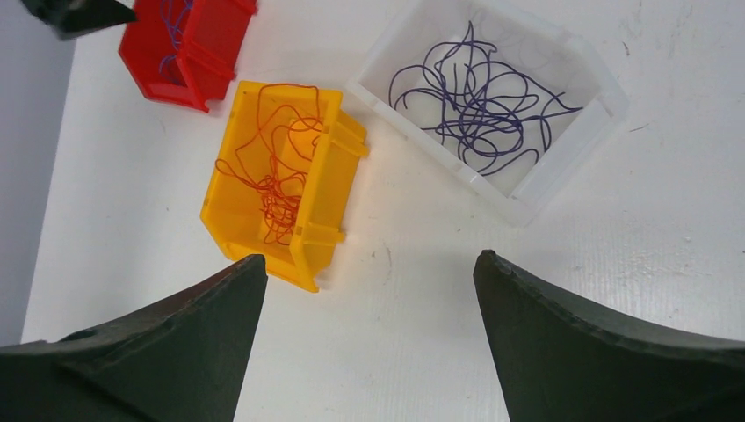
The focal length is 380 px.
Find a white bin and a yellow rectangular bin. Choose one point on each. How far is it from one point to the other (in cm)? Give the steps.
White bin: at (544, 50), depth ≈ 27.2 cm
Yellow rectangular bin: at (293, 149), depth ≈ 42.4 cm
Difference across the image ≈ 21.7 cm
Depth difference = 42.4 - 27.2 = 15.2 cm
Distance = √(difference across the image² + depth difference²) = √(21.7² + 15.2²) = 26.5 cm
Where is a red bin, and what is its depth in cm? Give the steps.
Position in the image: (162, 43)
Edge pixels: (124, 32), (236, 57)
Size in pixels = √((236 - 124)² + (57 - 32)²) = 115 px
Real size ≈ 13.5 cm
Distance = focal length × real size / size in pixels = 380 × 13.5 / 115 = 44.6 cm
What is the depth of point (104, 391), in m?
0.060
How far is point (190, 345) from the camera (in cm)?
8.7
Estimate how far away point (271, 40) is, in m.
0.469
